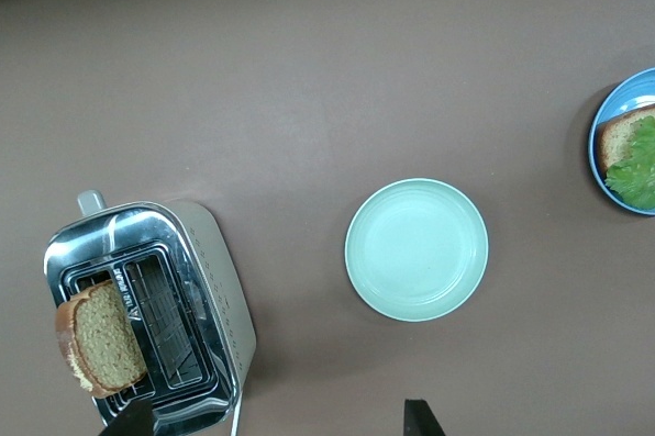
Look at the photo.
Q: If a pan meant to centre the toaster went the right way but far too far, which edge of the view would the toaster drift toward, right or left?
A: right
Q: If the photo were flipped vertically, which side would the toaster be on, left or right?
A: left
